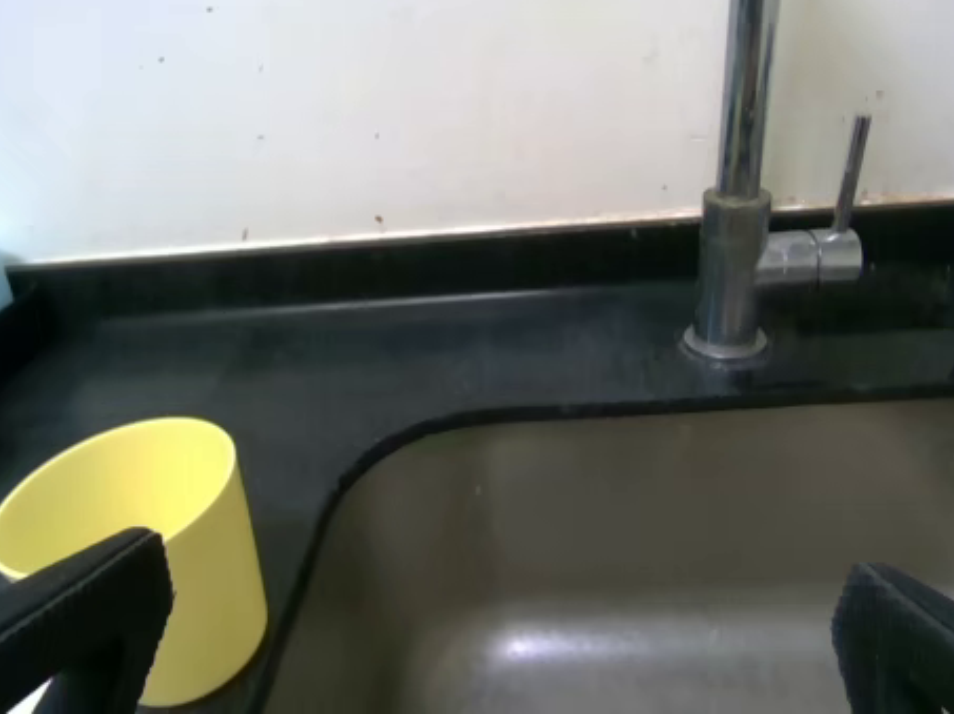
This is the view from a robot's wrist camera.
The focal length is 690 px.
Cutting the photo along a vertical line between the yellow cup seen at (x=148, y=474) and the faucet seen at (x=750, y=258), which half, left or right, would the faucet seen at (x=750, y=258) end up in? right
With y pointing up, when moving the mouse from the yellow cup seen at (x=148, y=474) to the faucet seen at (x=750, y=258), is the vertical offset positive or negative? positive
Does `assert z(the yellow cup seen at (x=148, y=474)) <= z(the faucet seen at (x=750, y=258))` pass, with z the distance along the camera's optical axis? yes
If y coordinates were measured upward from the bottom edge of the photo, which of the yellow cup seen at (x=148, y=474) or the faucet seen at (x=750, y=258) would have the smaller y? the yellow cup
Pushed sideways the long way to the frame's border, which border does the faucet seen at (x=750, y=258) hit, right or left? left
